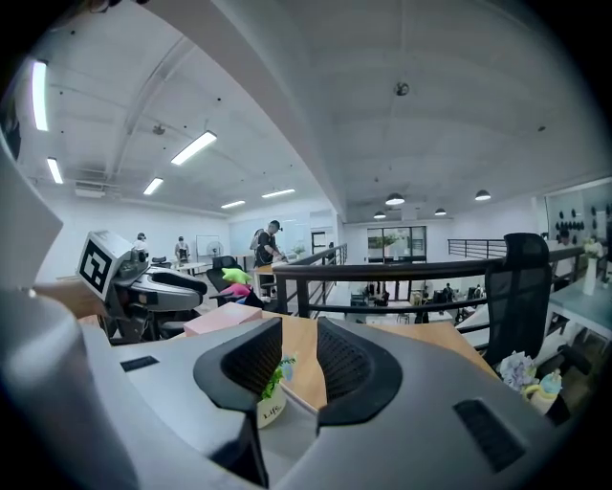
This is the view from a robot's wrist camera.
### which one closer to camera, the spot at (409, 284) or the spot at (307, 190)? Format: JSON
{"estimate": "spot at (307, 190)"}

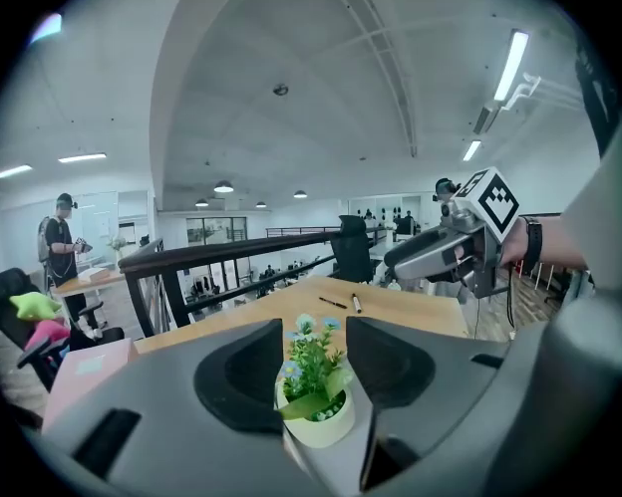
### which one closer to camera, the spot at (429, 156) or the spot at (208, 125)? Format: JSON
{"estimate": "spot at (208, 125)"}

